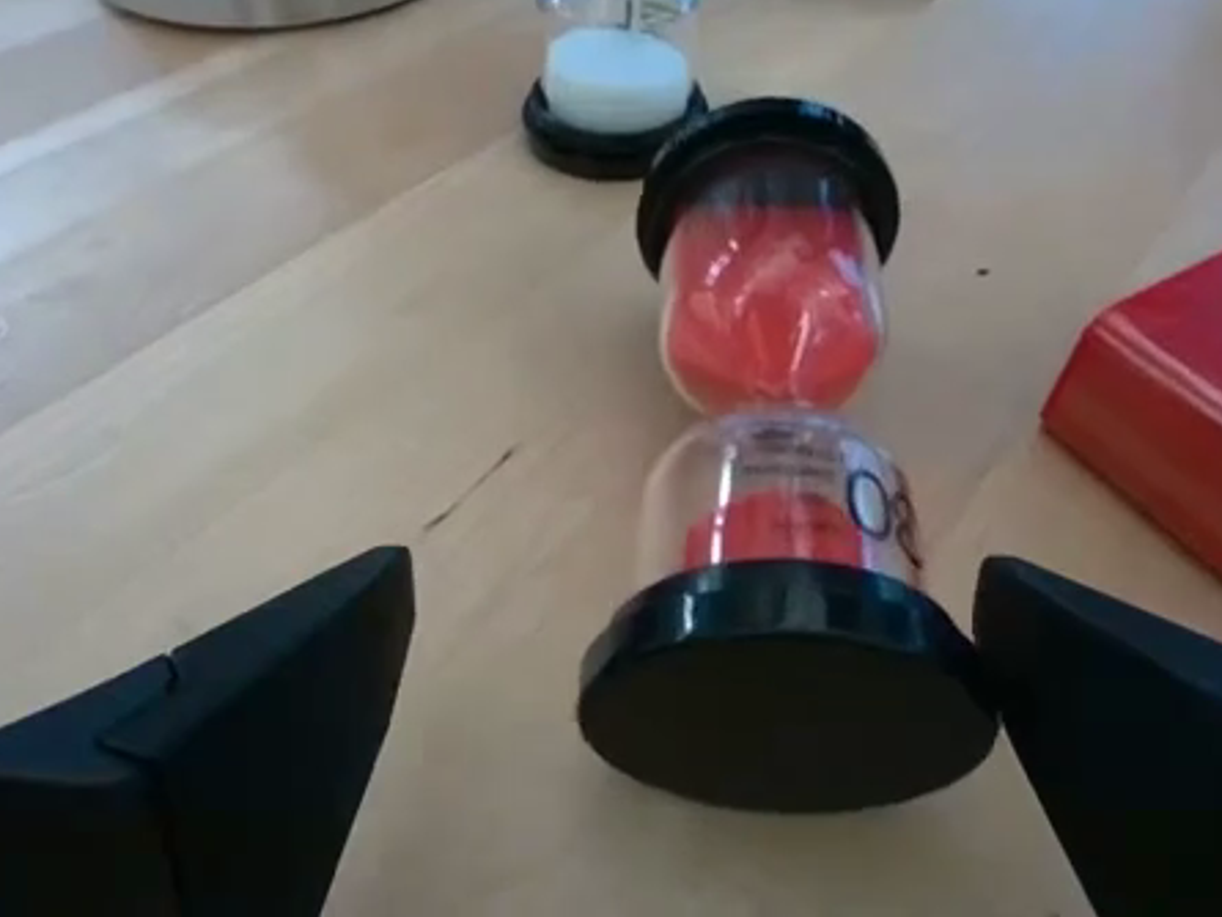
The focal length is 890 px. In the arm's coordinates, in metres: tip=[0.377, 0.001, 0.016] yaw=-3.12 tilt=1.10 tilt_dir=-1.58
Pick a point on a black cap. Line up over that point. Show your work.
Black cap: pixel (784, 695)
Spot straight below the gripper: (688, 589)
Error right in the picture ≈ 0.009 m
Error up in the picture ≈ -0.017 m
Picture right, in the arm's axes = (cos(yaw), sin(yaw)) = (cos(-3.12), sin(-3.12)) = (-1.000, -0.022)
Picture up, in the arm's axes = (-sin(yaw), cos(yaw)) = (0.022, -1.000)
Move = error right * picture right + error up * picture up = 0.009 * (-1.000, -0.022) + (-0.017) * (0.022, -1.000) = (-0.009, 0.017) m
Goal = tip + move = (0.377, 0.001) + (-0.009, 0.017) = (0.368, 0.018) m
Distance to move = sqrt((-0.009)^2 + 0.017^2) = 0.019 m
Already lined up (within 0.02 m)? 0.019 < 0.02, so yes
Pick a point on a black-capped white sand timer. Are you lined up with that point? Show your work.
Black-capped white sand timer: pixel (613, 97)
Spot straight below the gripper: (688, 589)
Error right in the picture ≈ -0.008 m
Error up in the picture ≈ 0.135 m
Picture right, in the arm's axes = (cos(yaw), sin(yaw)) = (cos(-3.12), sin(-3.12)) = (-1.000, -0.022)
Picture up, in the arm's axes = (-sin(yaw), cos(yaw)) = (0.022, -1.000)
Move = error right * picture right + error up * picture up = -0.008 * (-1.000, -0.022) + 0.135 * (0.022, -1.000) = (0.011, -0.135) m
Goal = tip + move = (0.377, 0.001) + (0.011, -0.135) = (0.388, -0.134) m
Distance to move = sqrt(0.011^2 + (-0.135)^2) = 0.135 m
Lined up (within 0.02 m)? 0.135 >= 0.02, so no
